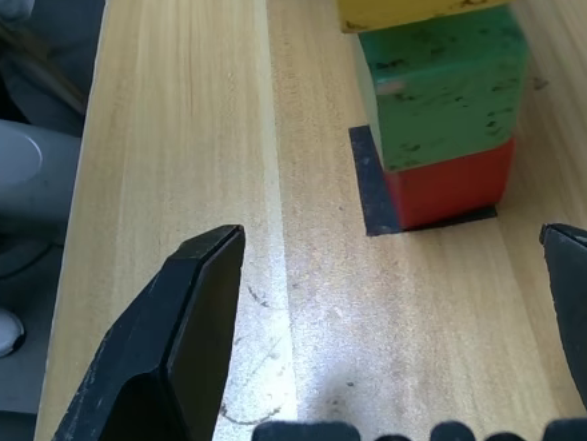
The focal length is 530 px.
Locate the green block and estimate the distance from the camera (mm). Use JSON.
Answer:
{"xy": [446, 83], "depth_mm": 135}

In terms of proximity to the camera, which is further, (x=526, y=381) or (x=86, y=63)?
(x=86, y=63)

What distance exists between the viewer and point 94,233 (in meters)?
0.23

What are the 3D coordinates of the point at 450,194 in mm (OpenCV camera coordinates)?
(56, -9, 182)

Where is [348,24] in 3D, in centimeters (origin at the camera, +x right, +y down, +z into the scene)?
(1.3, -4.7, 12.5)

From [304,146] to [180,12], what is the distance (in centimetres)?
12.7

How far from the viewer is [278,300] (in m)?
0.19

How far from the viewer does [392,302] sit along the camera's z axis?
0.18 metres

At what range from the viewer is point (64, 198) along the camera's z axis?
465 millimetres

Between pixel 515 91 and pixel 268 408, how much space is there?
0.12 meters

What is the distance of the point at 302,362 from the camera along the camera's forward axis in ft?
0.59

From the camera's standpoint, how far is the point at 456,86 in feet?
0.45

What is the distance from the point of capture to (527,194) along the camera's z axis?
193 mm

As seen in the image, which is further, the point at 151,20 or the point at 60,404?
the point at 151,20

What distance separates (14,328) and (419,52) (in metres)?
1.22

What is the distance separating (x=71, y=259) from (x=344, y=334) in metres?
0.12

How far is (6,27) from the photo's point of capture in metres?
1.30

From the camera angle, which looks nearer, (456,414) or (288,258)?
(456,414)

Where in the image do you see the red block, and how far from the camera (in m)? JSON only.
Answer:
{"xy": [448, 189], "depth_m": 0.178}
